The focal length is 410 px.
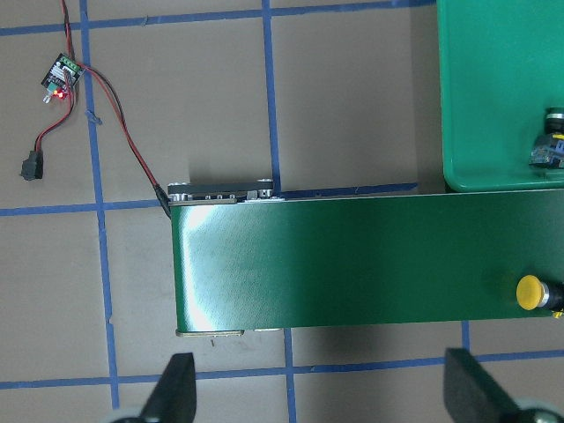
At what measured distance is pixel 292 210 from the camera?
18.47 inches

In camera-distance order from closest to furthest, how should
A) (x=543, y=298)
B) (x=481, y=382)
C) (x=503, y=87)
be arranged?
(x=481, y=382)
(x=543, y=298)
(x=503, y=87)

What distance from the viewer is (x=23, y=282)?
1.820 ft

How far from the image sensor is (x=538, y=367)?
554 mm

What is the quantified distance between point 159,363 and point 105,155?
0.291m

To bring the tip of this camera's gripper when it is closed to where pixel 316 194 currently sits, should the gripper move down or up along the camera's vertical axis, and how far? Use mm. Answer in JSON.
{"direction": "up", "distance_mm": 83}

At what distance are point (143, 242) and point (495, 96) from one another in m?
0.507

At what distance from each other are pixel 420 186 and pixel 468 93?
0.136 metres

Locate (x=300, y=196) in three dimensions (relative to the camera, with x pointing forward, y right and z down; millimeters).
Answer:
(546, 22, -23)

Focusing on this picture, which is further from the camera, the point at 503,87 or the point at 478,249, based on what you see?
the point at 503,87

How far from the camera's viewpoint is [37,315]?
557mm

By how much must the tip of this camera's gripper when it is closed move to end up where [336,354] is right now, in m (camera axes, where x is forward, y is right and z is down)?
(0.395, 0.058, 0.135)

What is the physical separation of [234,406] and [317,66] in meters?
0.473

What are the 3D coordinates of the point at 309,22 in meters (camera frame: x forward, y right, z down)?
(0.536, 0.033, -0.250)

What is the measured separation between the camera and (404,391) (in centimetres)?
55.7

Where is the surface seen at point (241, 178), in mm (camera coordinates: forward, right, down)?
(546, -57, -46)

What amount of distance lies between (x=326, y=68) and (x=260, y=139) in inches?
5.03

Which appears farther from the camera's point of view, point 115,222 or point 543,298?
point 115,222

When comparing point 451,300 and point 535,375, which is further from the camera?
point 535,375

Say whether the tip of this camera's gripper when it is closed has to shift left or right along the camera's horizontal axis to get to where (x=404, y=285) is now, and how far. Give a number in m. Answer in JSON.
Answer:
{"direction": "right", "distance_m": 0.126}

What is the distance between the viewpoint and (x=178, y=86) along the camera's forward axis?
0.541m

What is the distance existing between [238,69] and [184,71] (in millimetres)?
71

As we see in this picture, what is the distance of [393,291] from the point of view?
47.1 cm

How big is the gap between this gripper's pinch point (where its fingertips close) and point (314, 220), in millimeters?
313

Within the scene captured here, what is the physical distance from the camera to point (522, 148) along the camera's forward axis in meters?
0.540

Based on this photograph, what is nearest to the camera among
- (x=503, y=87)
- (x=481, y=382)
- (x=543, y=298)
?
(x=481, y=382)

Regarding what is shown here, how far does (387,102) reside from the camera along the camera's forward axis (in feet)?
1.772
